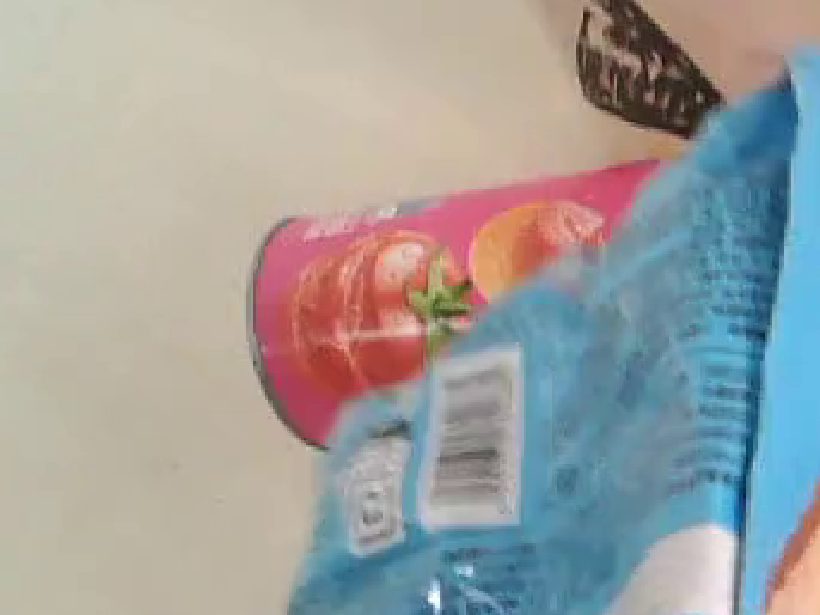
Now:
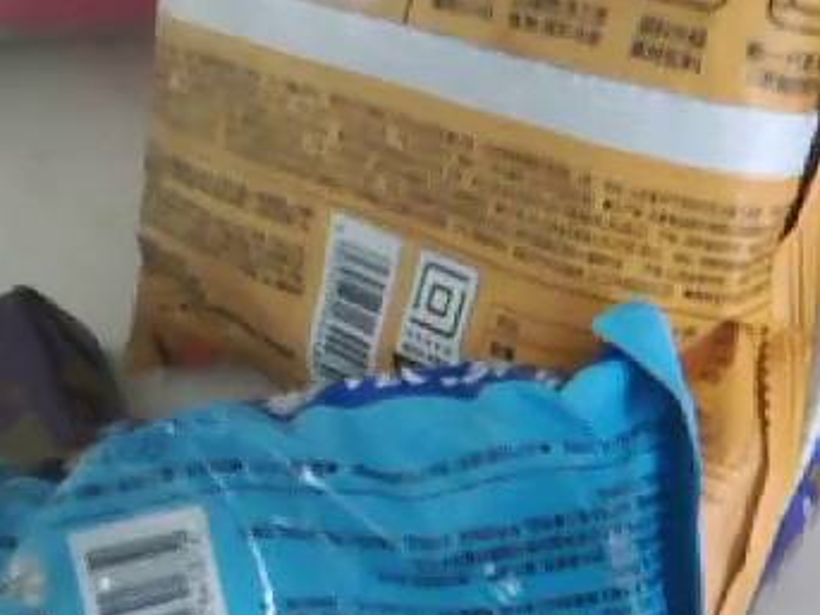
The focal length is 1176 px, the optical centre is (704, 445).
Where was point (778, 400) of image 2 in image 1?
out of view
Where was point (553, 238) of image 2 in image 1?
out of view
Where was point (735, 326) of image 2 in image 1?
out of view
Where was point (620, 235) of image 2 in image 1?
out of view
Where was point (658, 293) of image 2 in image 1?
out of view
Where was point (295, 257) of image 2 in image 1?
out of view
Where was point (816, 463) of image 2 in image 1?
out of view
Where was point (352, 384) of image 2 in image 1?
out of view
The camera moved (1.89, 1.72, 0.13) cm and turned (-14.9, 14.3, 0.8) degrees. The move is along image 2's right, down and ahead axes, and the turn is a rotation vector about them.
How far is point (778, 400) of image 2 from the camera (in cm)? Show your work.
In image 1: out of view, so can't triangulate
Estimated depth ≈ 19.1 cm
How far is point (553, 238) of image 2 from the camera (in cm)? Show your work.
In image 1: out of view, so can't triangulate
Estimated depth ≈ 17.9 cm
